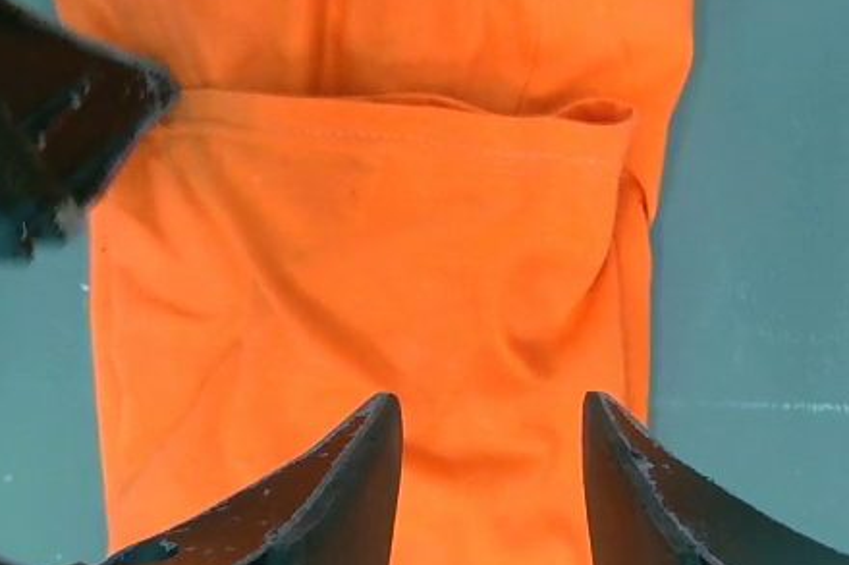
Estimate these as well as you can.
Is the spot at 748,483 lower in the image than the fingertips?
yes
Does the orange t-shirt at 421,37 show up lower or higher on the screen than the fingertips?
higher
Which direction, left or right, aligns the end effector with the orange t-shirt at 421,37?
left
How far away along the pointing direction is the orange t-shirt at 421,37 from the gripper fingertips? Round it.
15 centimeters
